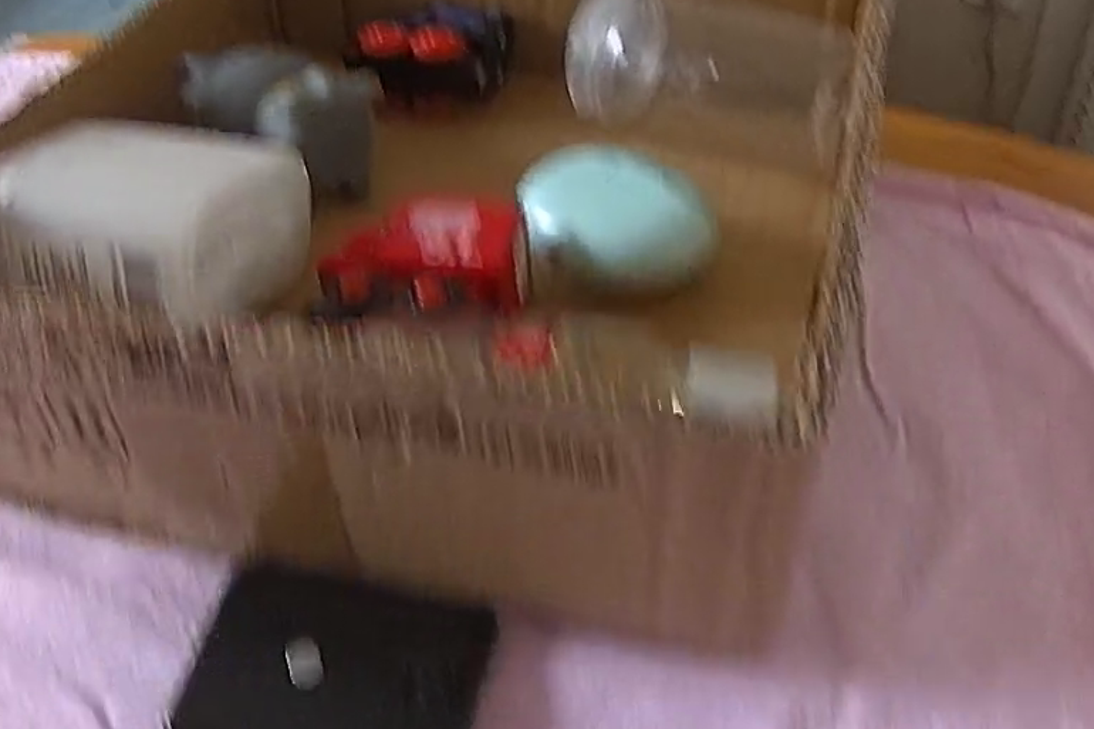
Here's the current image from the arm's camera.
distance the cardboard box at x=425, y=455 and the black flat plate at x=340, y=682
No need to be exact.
Just about 0.06 meters.
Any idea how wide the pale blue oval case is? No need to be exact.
Around 0.05 meters across.
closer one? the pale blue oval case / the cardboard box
The cardboard box is in front.
